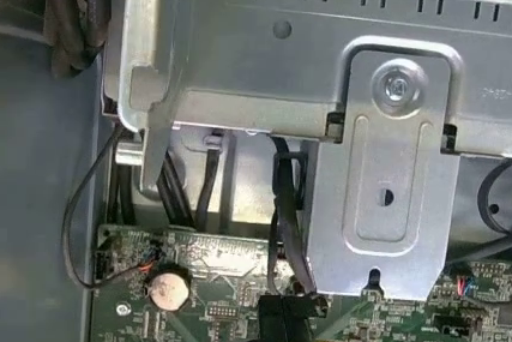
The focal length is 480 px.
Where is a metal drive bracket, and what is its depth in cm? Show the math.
Location: (385, 181)
Opposite edges: (377, 267), (394, 54)
Size in the image = √((394 - 377)² + (267 - 54)²) = 214 px
True size ≈ 7.3 cm
Distance = focal length · true size / size in the image = 480 · 7.3 / 214 = 16.4 cm
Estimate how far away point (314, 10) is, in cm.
15.5
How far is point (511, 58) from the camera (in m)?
0.158
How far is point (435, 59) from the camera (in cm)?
15.7
